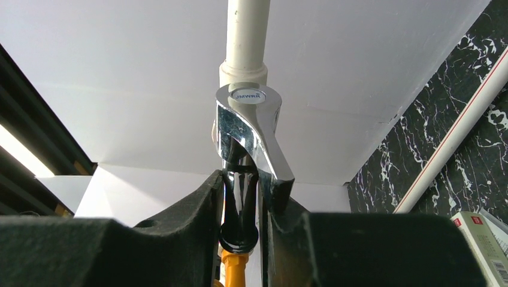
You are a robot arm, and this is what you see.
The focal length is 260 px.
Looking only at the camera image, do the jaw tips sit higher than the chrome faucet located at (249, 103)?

nope

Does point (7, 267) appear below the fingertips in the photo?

yep

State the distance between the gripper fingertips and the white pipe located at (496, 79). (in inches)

17.3

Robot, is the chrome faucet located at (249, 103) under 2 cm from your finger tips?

nope

